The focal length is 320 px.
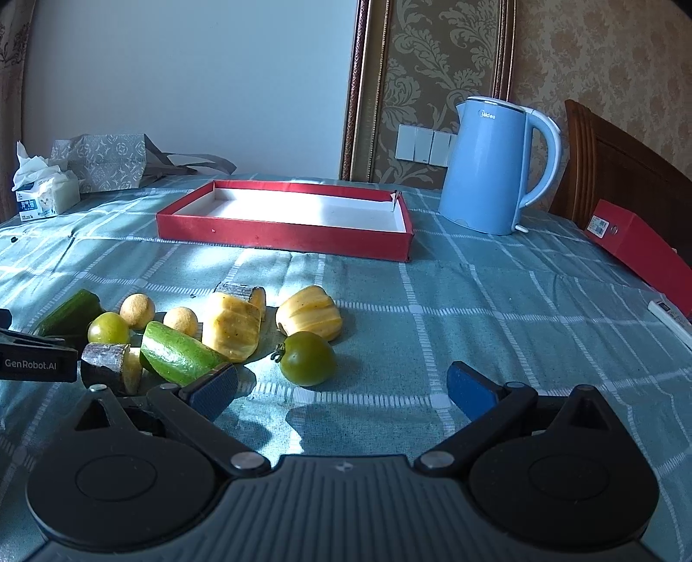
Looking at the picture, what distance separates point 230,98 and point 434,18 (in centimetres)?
56.0

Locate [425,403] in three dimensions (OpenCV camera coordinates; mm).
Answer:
(54, 76, 198)

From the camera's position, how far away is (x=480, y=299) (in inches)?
12.38

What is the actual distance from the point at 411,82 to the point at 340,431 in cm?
76.5

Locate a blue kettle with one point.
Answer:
(493, 169)

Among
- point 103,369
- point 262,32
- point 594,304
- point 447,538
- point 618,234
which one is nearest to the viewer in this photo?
point 447,538

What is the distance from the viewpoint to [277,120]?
73.6 centimetres

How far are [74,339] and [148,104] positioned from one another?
0.84 meters

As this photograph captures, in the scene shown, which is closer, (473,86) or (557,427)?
(557,427)

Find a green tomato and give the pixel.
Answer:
[307,358]

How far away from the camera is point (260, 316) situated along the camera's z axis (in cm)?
22.1

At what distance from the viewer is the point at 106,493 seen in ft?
0.12

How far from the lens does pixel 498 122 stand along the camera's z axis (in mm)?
430

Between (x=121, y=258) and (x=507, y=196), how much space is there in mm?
576

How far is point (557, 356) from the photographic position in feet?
0.81

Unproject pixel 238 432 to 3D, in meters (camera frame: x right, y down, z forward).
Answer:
(-0.059, 0.082, 0.163)

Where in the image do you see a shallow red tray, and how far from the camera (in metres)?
[281,236], 0.354 metres

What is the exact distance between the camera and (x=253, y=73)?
673mm

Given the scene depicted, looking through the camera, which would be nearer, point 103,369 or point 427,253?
point 103,369

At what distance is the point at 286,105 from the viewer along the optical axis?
0.72 m
